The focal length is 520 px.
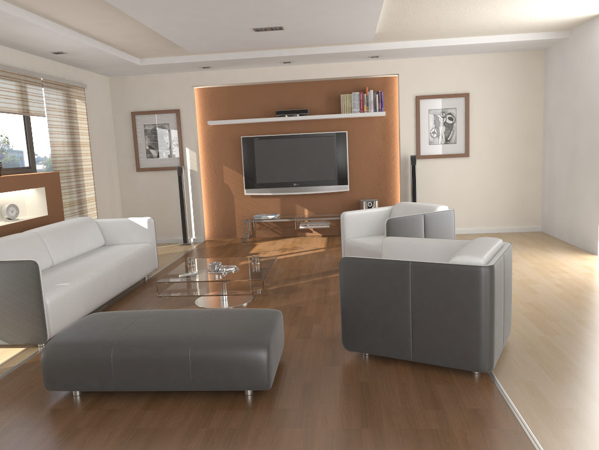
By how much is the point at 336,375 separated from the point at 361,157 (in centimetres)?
512

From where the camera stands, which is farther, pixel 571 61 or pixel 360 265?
pixel 571 61

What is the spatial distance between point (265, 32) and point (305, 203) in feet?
10.4

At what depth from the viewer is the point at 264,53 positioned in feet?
21.8

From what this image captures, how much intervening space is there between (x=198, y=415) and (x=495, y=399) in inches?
60.6

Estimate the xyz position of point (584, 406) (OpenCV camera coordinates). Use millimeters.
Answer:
(1413, 902, 2576)

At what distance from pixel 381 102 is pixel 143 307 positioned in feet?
15.0

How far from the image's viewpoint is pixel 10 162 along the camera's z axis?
18.8 feet

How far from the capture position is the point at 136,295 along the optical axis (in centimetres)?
504

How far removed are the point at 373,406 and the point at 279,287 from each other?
248cm

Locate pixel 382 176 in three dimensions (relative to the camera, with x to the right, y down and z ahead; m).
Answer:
(1.24, -0.73, 7.78)

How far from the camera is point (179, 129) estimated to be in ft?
25.1

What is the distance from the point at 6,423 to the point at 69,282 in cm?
154

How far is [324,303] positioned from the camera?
176 inches

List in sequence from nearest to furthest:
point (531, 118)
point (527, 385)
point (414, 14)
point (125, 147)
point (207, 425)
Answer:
1. point (207, 425)
2. point (527, 385)
3. point (414, 14)
4. point (531, 118)
5. point (125, 147)

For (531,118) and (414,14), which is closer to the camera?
(414,14)

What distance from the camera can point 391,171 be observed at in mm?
7758

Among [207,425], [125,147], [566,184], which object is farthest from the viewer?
[125,147]

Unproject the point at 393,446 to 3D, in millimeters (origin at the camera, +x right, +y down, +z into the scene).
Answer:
(421, 988, 2314)

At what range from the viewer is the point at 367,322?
10.5ft

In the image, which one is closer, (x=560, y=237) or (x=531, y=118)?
(x=560, y=237)

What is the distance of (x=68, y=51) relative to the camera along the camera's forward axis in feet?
18.8

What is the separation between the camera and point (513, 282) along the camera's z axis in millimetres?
4878
